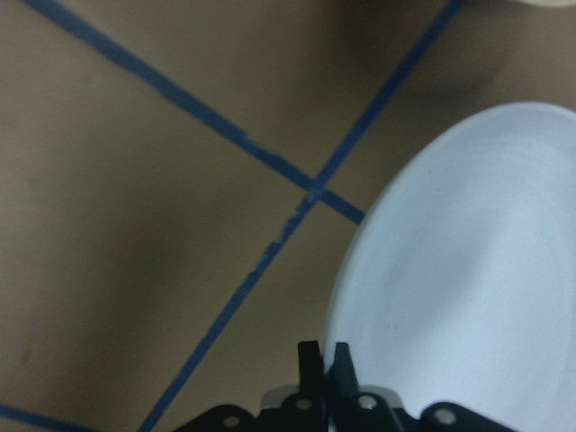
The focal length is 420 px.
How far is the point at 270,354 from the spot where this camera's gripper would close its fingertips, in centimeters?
16.1

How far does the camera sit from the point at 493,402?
0.219 metres

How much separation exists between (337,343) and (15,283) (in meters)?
0.199

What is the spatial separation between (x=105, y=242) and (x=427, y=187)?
186mm

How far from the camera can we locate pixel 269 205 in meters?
0.272

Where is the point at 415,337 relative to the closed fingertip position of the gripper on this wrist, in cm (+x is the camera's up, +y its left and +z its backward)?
(0.0, -4.7, -4.0)

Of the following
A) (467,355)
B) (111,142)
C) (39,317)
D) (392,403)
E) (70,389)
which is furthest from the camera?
(70,389)

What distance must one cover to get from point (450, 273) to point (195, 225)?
152 mm

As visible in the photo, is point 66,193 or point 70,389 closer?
point 66,193

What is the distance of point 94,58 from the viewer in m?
0.215

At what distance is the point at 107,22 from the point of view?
0.695ft

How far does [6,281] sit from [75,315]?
43mm

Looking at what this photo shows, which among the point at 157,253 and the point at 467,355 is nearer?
the point at 467,355

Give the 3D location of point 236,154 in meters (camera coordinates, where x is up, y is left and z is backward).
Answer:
(0.037, 0.034, -0.253)

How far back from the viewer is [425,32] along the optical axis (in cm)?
26.1

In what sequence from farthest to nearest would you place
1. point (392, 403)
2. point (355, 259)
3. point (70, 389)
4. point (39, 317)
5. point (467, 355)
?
1. point (70, 389)
2. point (39, 317)
3. point (467, 355)
4. point (355, 259)
5. point (392, 403)

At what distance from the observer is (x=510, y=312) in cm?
21.5

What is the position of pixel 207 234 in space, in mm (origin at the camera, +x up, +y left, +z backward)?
(-12, 54, -267)

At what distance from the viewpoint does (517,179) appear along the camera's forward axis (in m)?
0.195

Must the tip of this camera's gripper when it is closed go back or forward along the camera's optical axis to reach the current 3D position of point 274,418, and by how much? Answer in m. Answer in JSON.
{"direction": "back", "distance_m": 0.050}

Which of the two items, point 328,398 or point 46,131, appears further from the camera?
point 46,131

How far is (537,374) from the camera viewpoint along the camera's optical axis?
0.223 m

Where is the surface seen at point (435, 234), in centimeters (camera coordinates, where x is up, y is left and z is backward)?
(-0.9, -6.7, -19.5)

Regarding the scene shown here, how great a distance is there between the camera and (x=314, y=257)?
0.969ft

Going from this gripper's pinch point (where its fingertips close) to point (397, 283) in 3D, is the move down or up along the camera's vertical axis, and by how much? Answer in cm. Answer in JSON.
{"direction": "up", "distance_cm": 2.6}

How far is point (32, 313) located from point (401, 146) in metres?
0.258

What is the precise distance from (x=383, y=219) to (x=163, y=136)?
0.136 meters
